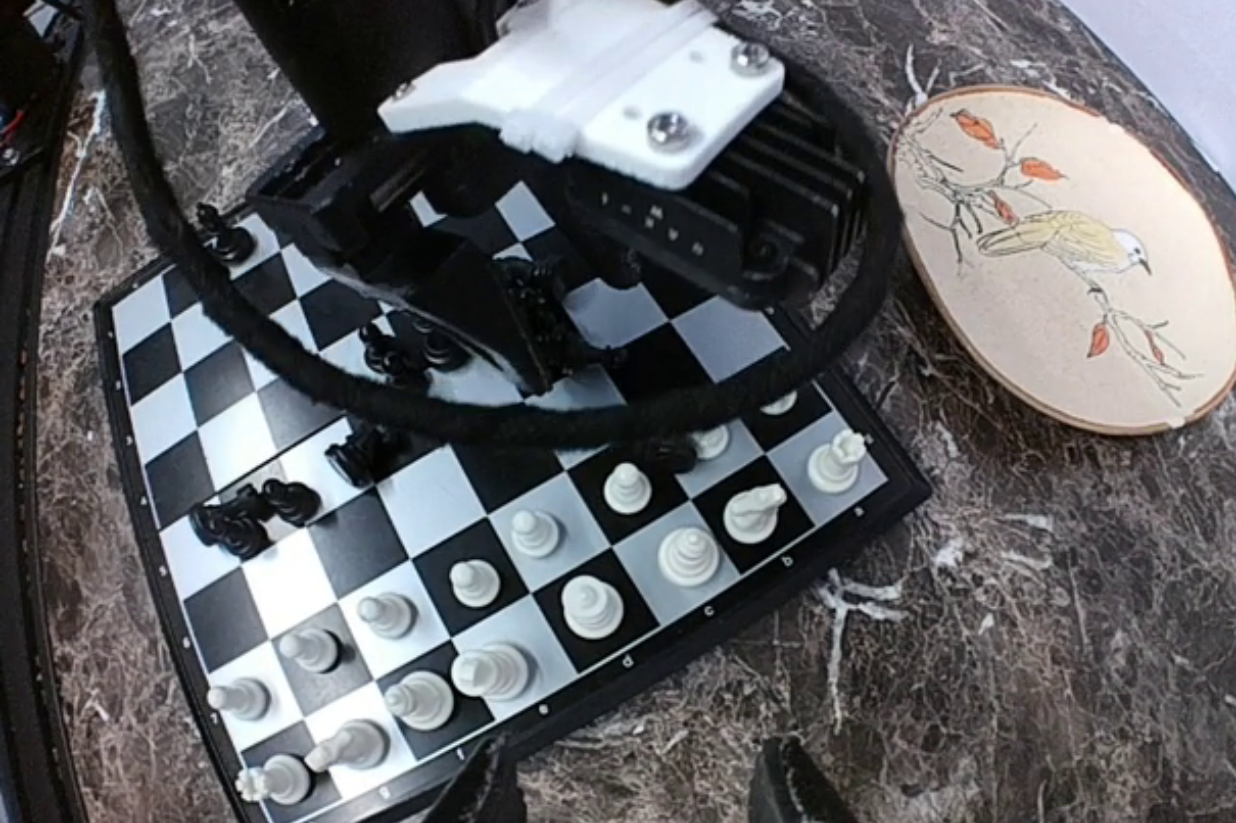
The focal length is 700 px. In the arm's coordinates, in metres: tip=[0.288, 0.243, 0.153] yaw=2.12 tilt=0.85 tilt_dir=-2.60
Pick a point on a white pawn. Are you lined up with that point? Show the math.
White pawn: at (832, 464)
Going straight down, the gripper lands at: (637, 730)
Error right in the image ≈ 0.067 m
Error up in the image ≈ 0.087 m
Image right, in the arm's axes = (cos(yaw), sin(yaw)) = (cos(2.12), sin(2.12)) = (-0.522, 0.853)
Image up, in the arm's axes = (-sin(yaw), cos(yaw)) = (-0.853, -0.522)
Move = error right · image right + error up · image up = 0.067 · (-0.522, 0.853) + 0.087 · (-0.853, -0.522) = (-0.109, 0.012) m
New position = tip + move = (0.288, 0.243) + (-0.109, 0.012) = (0.179, 0.255) m
Length of the move = √((-0.109)² + 0.012²) = 0.110 m
Lined up (within 0.02 m)? 0.110 ≥ 0.02, so no
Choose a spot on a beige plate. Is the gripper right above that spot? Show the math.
Beige plate: at (1073, 262)
Going straight down, the gripper lands at: (637, 730)
Error right in the image ≈ 0.209 m
Error up in the image ≈ 0.188 m
Image right, in the arm's axes = (cos(yaw), sin(yaw)) = (cos(2.12), sin(2.12)) = (-0.522, 0.853)
Image up, in the arm's axes = (-sin(yaw), cos(yaw)) = (-0.853, -0.522)
Move = error right · image right + error up · image up = 0.209 · (-0.522, 0.853) + 0.188 · (-0.853, -0.522) = (-0.269, 0.080) m
New position = tip + move = (0.288, 0.243) + (-0.269, 0.080) = (0.019, 0.323) m
Length of the move = √((-0.269)² + 0.080²) = 0.281 m
Lined up (within 0.02 m)? 0.281 ≥ 0.02, so no
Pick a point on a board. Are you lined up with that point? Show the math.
Board: at (207, 423)
Going straight down, the gripper lands at: (637, 730)
Error right in the image ≈ -0.177 m
Error up in the image ≈ 0.109 m
Image right, in the arm's axes = (cos(yaw), sin(yaw)) = (cos(2.12), sin(2.12)) = (-0.522, 0.853)
Image up, in the arm's axes = (-sin(yaw), cos(yaw)) = (-0.853, -0.522)
Move = error right · image right + error up · image up = -0.177 · (-0.522, 0.853) + 0.109 · (-0.853, -0.522) = (-0.001, -0.208) m
New position = tip + move = (0.288, 0.243) + (-0.001, -0.208) = (0.287, 0.035) m
Length of the move = √((-0.001)² + (-0.208)²) = 0.208 m
Lined up (within 0.02 m)? 0.208 ≥ 0.02, so no
